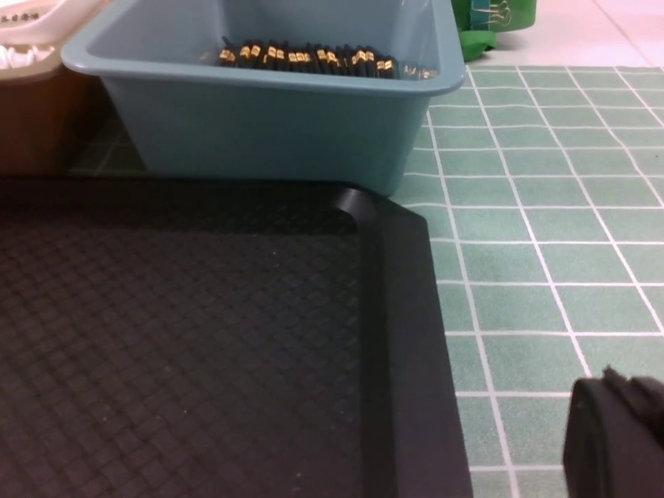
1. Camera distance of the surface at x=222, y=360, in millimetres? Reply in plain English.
From the lens, the surface at x=222, y=360 is about 299 millimeters away.
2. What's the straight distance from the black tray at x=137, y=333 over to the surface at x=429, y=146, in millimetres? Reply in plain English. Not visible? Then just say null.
Between the black tray at x=137, y=333 and the surface at x=429, y=146, the distance is 264 millimeters.
